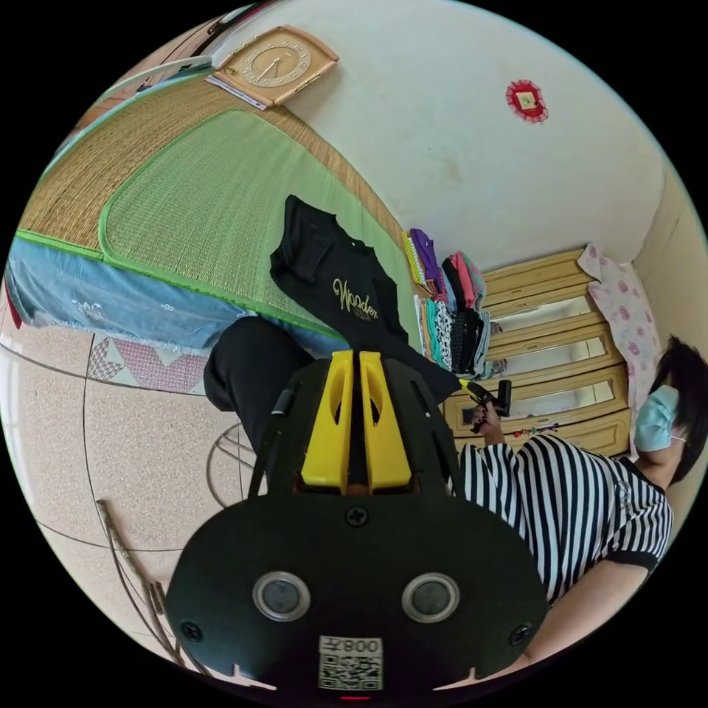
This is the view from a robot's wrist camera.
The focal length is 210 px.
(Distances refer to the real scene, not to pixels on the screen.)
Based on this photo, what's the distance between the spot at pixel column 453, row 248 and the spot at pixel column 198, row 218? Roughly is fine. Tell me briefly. About 1.7 m.
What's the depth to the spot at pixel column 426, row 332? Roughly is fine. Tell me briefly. About 1.1 m from the camera.
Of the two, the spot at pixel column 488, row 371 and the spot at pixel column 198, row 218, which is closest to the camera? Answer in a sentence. The spot at pixel column 198, row 218 is nearer.
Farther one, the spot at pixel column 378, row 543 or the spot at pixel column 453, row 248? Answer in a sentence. I'd go with the spot at pixel column 453, row 248.
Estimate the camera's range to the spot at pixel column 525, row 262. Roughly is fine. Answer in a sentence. It's roughly 1.5 m from the lens.
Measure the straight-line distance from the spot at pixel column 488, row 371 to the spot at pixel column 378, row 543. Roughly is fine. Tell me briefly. Estimated: 1.9 m.
